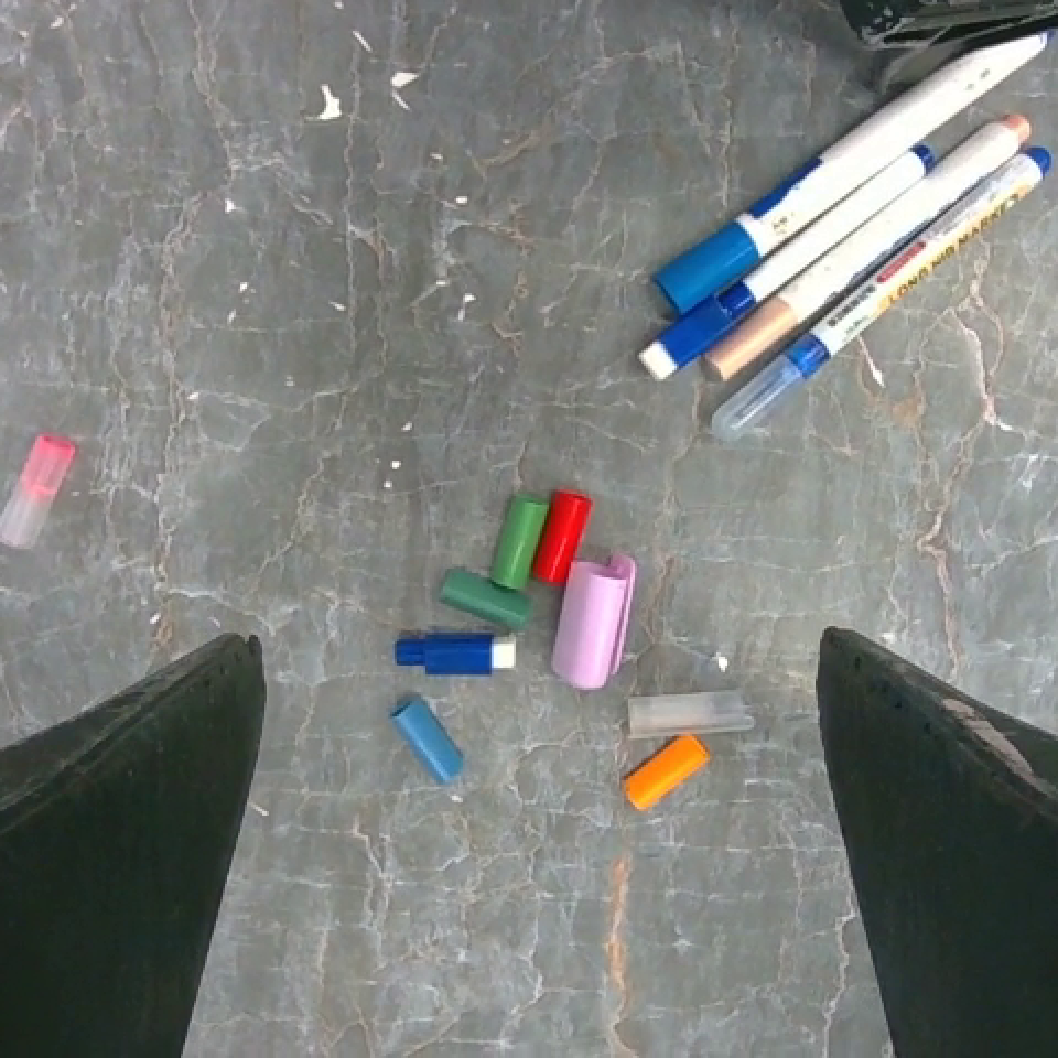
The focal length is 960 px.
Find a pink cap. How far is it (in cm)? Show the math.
Pixel: (600, 585)
Edges: (580, 688), (605, 563)
Apparent size = √((605 - 580)² + (688 - 563)²) = 127 px
Real size ≈ 4.2 cm
Distance = focal length × real size / apparent size = 960 × 4.2 / 127 = 31.7 cm
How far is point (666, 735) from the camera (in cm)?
33.1
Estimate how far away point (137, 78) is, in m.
0.307
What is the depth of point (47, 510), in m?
0.324
